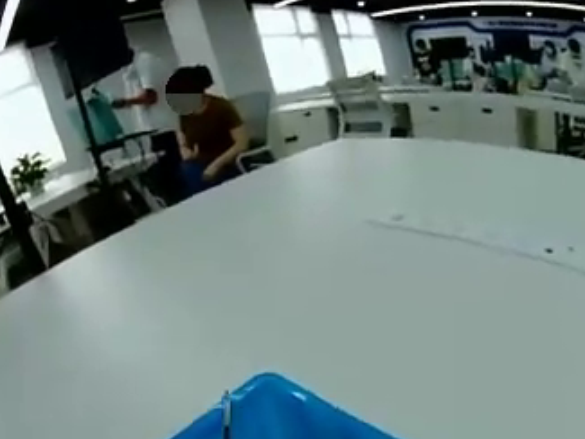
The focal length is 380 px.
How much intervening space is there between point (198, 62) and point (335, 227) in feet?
12.63

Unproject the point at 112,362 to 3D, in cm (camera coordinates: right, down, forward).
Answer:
(-15.8, 12.2, 28.9)

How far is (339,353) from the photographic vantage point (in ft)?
0.85

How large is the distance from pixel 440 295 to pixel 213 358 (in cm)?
19.8

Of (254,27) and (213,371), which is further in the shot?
(254,27)

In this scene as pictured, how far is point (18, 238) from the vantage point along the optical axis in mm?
683

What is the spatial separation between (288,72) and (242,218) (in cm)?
511.8

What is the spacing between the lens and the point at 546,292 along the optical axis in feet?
0.93

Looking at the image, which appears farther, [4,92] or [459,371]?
[4,92]

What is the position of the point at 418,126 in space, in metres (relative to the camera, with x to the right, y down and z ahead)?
(0.898, -0.685, 2.552)

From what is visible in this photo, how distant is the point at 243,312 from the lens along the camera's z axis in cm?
33.3

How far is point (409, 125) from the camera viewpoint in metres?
2.79

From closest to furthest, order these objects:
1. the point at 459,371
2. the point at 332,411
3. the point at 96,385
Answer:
the point at 332,411, the point at 459,371, the point at 96,385

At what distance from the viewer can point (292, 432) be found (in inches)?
6.63

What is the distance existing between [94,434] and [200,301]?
6.98 inches

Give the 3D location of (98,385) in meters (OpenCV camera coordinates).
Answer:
(-0.159, 0.133, 0.260)

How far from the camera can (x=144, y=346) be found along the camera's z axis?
0.31 m

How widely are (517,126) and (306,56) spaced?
4026 millimetres

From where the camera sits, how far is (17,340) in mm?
355

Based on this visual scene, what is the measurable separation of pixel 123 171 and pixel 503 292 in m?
2.06

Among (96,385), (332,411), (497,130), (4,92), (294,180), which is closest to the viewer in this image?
(332,411)

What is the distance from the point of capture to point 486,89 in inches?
182.88

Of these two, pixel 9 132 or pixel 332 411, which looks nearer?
pixel 332 411
